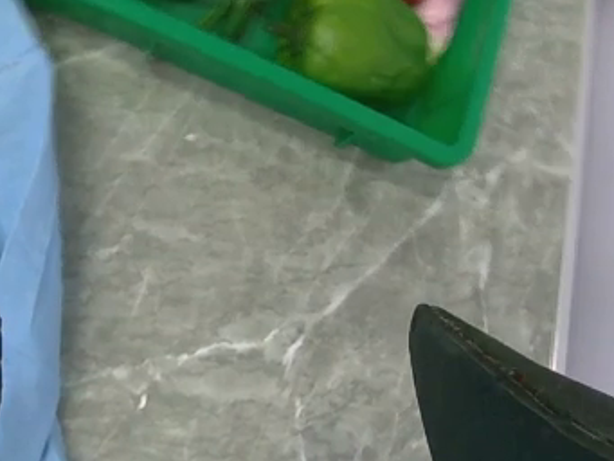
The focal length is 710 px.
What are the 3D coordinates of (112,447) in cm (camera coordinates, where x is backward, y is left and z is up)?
(-36.8, 10.4, -11.6)

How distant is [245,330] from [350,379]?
0.071 meters

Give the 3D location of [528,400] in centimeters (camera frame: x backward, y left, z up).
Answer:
(-9.6, -2.9, -2.2)

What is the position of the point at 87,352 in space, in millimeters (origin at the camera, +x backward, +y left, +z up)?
(-371, 118, -65)

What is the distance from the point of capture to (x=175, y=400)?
15.16 inches

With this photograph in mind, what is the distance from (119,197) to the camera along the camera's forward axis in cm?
39.0

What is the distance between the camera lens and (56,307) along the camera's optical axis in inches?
13.00

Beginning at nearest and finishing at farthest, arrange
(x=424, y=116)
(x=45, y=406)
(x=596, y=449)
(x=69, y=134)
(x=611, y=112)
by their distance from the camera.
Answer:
(x=596, y=449), (x=45, y=406), (x=69, y=134), (x=424, y=116), (x=611, y=112)

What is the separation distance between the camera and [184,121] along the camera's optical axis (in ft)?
1.349

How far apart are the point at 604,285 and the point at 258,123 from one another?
10.80 inches

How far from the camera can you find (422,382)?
0.145m

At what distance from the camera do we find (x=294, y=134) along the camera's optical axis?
1.433 ft

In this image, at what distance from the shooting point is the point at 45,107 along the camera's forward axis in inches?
13.53

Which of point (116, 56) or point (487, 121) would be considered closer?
point (116, 56)

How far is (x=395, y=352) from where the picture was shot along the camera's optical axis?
0.441 m

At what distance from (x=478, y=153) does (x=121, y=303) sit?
0.256m

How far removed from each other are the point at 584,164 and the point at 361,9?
0.250m

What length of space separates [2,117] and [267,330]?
0.187 meters

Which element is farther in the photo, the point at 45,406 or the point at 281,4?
the point at 281,4

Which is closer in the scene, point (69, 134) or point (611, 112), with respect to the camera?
point (69, 134)

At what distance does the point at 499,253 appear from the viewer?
0.482 m

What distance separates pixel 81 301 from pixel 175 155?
3.90 inches

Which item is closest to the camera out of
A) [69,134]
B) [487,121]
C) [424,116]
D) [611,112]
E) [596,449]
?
[596,449]
